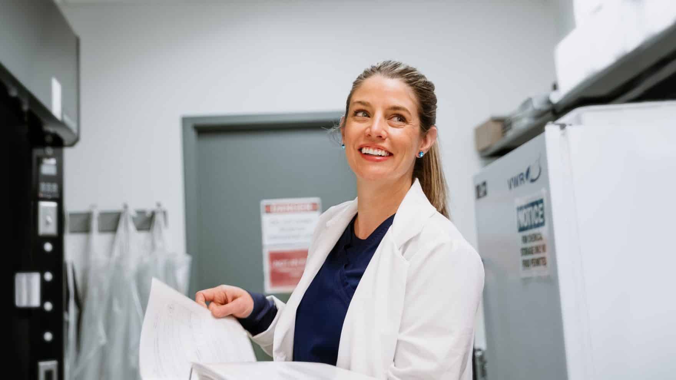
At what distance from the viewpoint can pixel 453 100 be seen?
3039mm

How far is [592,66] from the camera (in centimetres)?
200

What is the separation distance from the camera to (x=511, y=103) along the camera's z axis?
305cm

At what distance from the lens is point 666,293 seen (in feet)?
4.66

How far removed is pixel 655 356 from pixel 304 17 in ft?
7.62

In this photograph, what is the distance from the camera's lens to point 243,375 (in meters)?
0.77

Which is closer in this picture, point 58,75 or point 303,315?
point 303,315

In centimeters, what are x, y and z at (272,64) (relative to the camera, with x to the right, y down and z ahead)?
(-34, -65, 304)

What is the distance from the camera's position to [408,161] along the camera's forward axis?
1058mm

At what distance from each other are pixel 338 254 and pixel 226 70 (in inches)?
82.4

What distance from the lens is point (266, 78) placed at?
3.03 meters

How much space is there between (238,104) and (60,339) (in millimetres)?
1516

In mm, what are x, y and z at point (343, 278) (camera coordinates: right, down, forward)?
(11, 161, 1067)

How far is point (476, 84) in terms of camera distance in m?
3.05

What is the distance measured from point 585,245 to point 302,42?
2.03m

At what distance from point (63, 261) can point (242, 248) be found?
3.75 feet

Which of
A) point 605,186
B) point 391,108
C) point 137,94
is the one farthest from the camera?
point 137,94

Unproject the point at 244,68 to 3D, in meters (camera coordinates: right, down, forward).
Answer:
(-0.48, -0.63, 3.03)

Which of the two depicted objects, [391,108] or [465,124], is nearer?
[391,108]

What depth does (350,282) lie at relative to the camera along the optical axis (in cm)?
105

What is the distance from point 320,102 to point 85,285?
1.45 meters

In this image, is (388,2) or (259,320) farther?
(388,2)

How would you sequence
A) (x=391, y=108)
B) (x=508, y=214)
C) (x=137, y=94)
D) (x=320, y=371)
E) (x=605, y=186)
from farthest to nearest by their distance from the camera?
1. (x=137, y=94)
2. (x=508, y=214)
3. (x=605, y=186)
4. (x=391, y=108)
5. (x=320, y=371)
